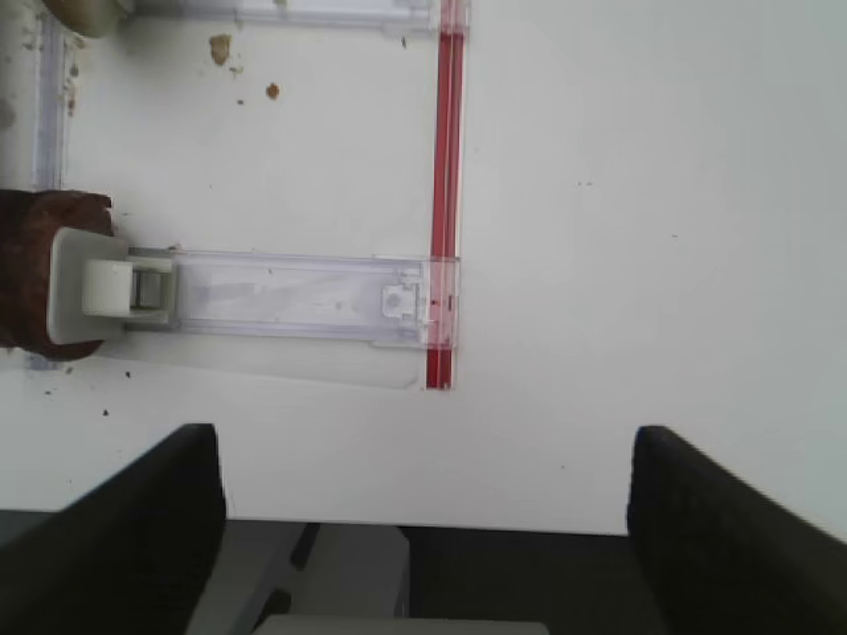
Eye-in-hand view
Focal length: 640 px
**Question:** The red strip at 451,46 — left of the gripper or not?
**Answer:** no

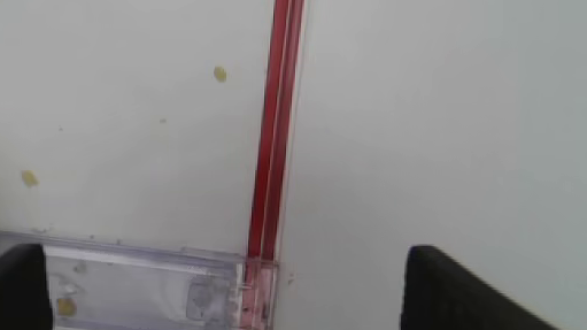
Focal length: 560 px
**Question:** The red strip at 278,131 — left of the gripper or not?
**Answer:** no

